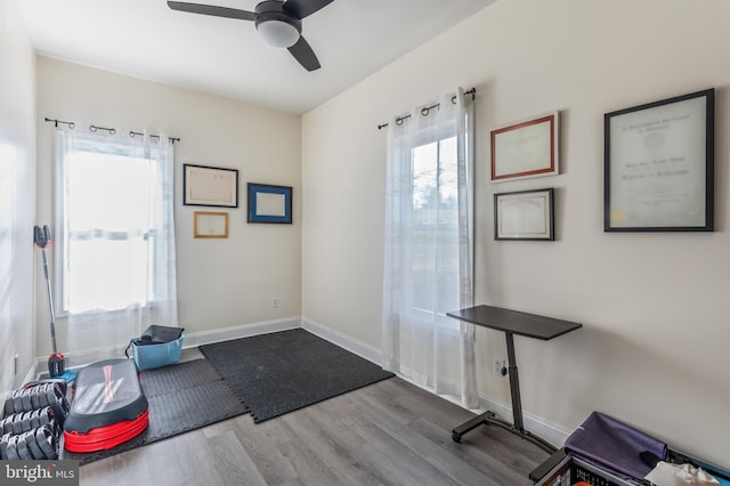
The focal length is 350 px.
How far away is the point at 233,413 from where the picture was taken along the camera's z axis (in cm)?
248

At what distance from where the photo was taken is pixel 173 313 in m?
3.68

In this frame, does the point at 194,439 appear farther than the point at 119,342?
No

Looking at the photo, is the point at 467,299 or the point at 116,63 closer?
the point at 467,299

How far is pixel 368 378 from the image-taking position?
3078 mm

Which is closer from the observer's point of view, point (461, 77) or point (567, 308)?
point (567, 308)

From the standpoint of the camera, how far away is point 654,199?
172cm

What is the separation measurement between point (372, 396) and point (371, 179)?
6.65 feet

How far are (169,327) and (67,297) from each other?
0.90m

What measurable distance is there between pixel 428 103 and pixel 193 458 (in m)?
2.95

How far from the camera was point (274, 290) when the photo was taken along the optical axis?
4523 mm

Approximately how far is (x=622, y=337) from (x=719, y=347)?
0.36 m

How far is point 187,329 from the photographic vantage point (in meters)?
3.89

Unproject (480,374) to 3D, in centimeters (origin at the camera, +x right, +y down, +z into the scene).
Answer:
(84, 95, 250)

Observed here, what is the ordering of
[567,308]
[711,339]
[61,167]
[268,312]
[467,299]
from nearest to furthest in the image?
[711,339] < [567,308] < [467,299] < [61,167] < [268,312]

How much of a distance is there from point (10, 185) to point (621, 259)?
144 inches

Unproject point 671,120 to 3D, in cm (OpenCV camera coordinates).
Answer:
(148, -59, 167)

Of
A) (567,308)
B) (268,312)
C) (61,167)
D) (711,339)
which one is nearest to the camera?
(711,339)

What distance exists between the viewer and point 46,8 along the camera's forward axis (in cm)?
249

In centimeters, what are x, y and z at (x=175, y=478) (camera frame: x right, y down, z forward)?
(-101, 125, 184)

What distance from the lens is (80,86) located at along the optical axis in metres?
3.29

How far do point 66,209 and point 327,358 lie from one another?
2.81 meters

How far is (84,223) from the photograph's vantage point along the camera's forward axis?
3.26m
